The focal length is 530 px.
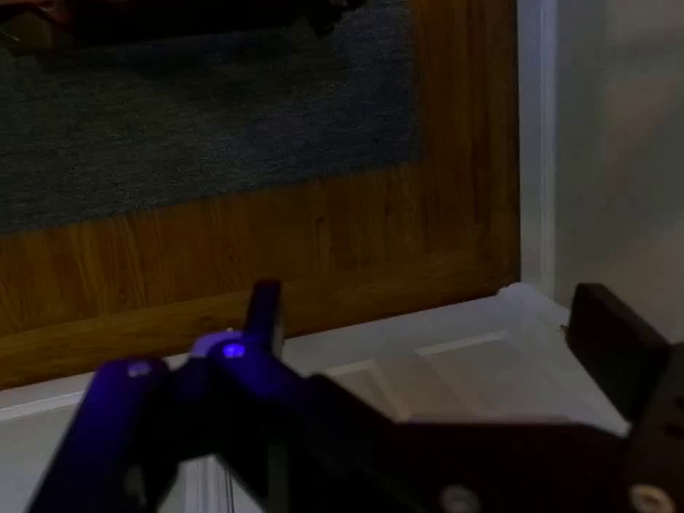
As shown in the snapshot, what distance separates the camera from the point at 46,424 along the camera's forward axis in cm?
114.9

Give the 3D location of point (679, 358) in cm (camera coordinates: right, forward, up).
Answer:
(7.5, 12.0, -2.3)

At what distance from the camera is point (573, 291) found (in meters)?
1.424

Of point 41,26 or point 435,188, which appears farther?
point 435,188

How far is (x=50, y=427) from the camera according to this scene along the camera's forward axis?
114.0cm

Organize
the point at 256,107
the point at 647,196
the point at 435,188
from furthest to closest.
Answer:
1. the point at 435,188
2. the point at 256,107
3. the point at 647,196

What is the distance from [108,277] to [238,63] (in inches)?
23.57

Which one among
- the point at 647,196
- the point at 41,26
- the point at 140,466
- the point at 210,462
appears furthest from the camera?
the point at 647,196

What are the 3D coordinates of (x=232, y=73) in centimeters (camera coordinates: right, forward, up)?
(-25.3, 123.0, 42.3)

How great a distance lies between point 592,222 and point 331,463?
136.8 cm

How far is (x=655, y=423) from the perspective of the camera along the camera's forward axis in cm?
9.0

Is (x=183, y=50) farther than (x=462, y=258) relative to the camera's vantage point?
No

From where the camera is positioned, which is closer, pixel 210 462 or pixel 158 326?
pixel 210 462

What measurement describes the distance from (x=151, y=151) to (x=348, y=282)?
0.602 m

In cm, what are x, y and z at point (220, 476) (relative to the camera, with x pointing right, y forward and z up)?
(-21.2, 92.2, -38.3)

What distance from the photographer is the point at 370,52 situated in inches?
51.08

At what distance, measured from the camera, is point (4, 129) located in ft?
3.749

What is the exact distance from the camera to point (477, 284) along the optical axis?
1562 millimetres

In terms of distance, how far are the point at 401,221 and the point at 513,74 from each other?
47.7 centimetres

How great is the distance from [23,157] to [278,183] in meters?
0.571

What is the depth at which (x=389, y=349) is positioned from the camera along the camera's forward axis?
1.329 meters

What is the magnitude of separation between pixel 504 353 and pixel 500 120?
2.031 feet

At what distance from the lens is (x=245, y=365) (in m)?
0.111
